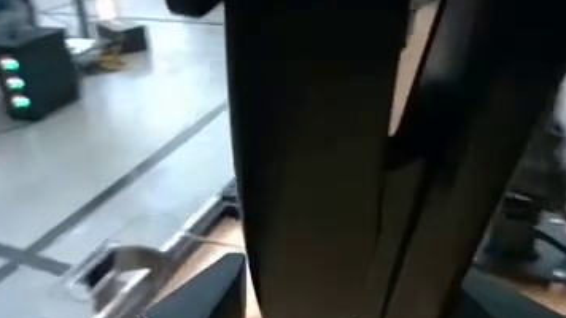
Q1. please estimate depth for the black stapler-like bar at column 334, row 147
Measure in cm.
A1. 6 cm

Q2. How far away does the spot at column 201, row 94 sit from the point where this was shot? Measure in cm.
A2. 389 cm

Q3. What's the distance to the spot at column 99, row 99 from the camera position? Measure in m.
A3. 3.86 m

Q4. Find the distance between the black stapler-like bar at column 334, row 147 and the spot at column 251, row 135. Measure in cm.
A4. 1 cm

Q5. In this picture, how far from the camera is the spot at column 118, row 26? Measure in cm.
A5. 471 cm

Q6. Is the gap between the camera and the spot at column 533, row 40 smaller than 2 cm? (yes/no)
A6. no

